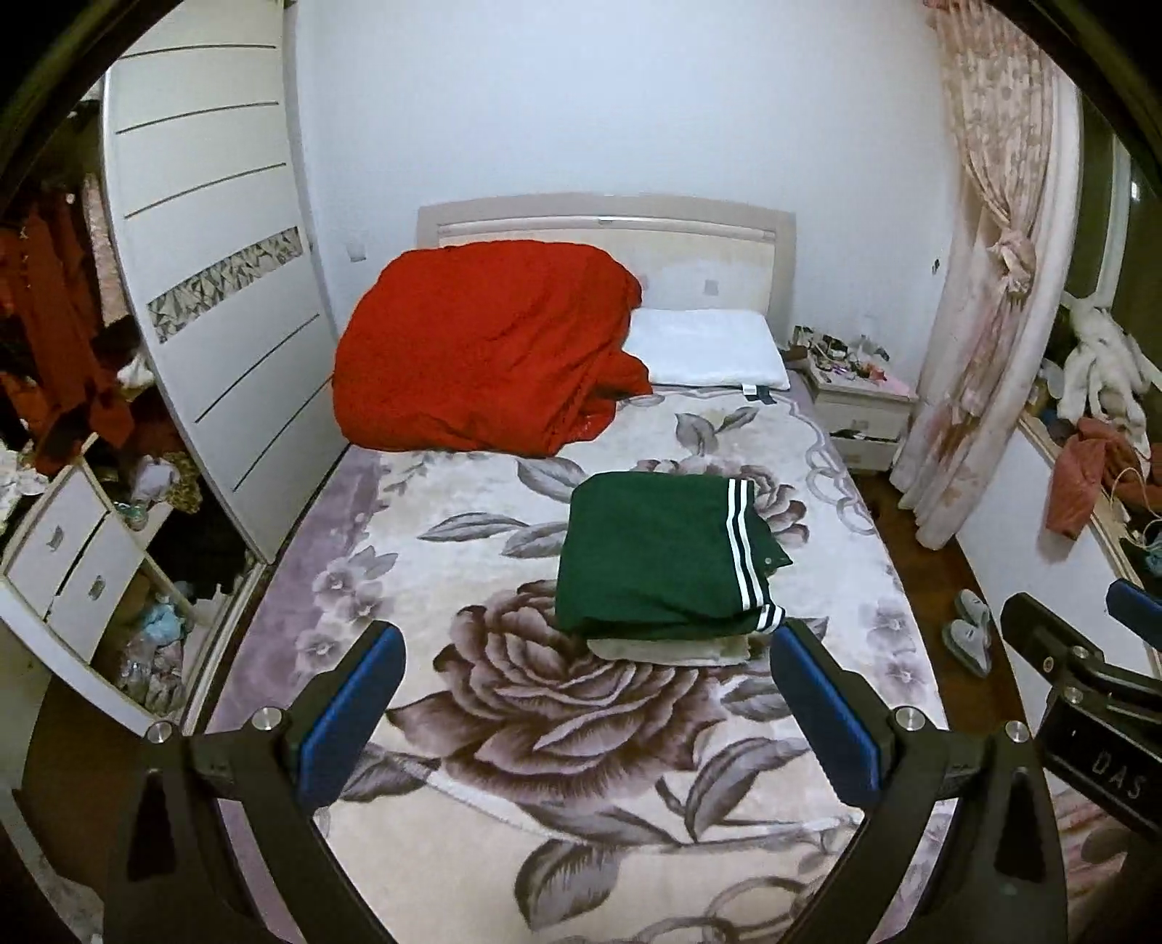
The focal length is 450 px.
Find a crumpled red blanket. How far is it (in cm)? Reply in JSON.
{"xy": [487, 349], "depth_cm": 102.5}
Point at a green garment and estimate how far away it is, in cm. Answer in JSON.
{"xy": [654, 560], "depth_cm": 62.1}
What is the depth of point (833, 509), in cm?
89.8
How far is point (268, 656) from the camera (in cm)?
65.2
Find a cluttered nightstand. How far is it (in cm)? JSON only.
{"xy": [861, 407], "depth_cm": 134.0}
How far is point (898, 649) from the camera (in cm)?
63.5
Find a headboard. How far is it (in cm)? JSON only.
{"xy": [607, 218], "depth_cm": 123.8}
